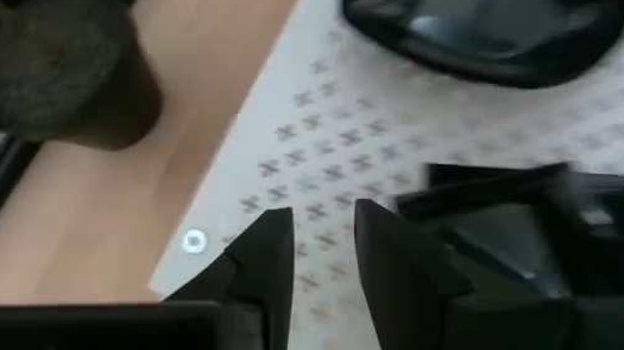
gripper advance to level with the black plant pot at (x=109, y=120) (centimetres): 15.9
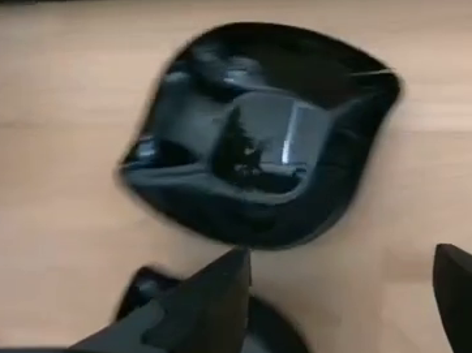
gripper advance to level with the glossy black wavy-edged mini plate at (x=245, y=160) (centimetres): 4.7
